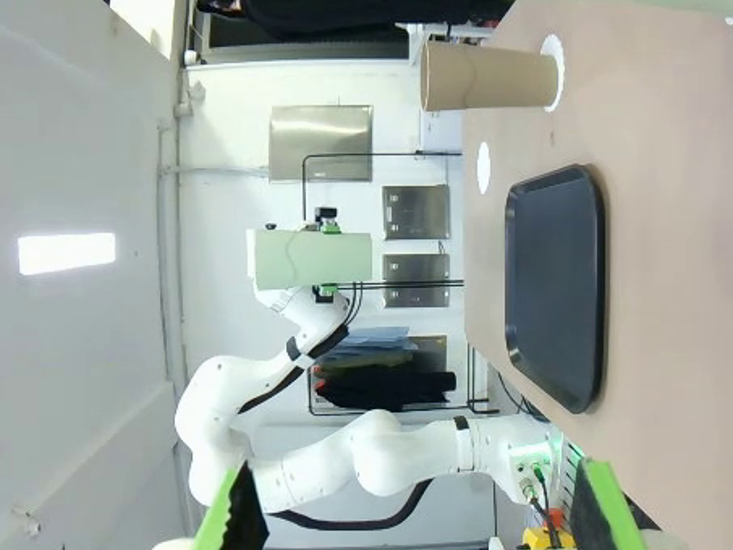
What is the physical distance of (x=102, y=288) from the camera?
10.186 ft

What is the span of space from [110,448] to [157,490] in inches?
33.16

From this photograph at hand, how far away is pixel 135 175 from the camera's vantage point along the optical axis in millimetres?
3626

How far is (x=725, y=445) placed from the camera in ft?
1.08

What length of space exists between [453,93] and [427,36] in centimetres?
282.9

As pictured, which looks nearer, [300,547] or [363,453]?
[363,453]

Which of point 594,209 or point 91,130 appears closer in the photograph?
point 594,209

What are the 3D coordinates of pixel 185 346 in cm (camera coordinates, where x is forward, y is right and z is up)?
(442.8, -142.2, -54.7)

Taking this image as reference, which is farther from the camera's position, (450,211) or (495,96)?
(450,211)

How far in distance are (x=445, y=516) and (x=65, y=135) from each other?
3869mm

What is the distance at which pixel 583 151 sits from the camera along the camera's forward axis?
587 mm

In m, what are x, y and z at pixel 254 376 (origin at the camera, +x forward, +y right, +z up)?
(1.142, -0.223, -0.198)

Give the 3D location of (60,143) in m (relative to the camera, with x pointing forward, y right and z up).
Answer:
(2.587, -1.510, 0.663)

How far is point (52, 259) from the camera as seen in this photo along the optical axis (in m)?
2.54

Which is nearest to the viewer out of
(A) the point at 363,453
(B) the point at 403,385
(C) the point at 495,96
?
(C) the point at 495,96

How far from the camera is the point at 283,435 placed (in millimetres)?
4427

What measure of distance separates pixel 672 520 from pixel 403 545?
450.5 centimetres

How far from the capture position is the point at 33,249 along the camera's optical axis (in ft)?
7.71

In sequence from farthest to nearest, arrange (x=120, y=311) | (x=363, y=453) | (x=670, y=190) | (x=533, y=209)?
1. (x=120, y=311)
2. (x=363, y=453)
3. (x=533, y=209)
4. (x=670, y=190)

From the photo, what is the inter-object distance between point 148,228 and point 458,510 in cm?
321.8

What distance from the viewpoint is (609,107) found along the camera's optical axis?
20.26 inches

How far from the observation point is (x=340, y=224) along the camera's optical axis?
444.9 centimetres

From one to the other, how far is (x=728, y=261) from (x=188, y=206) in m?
4.44
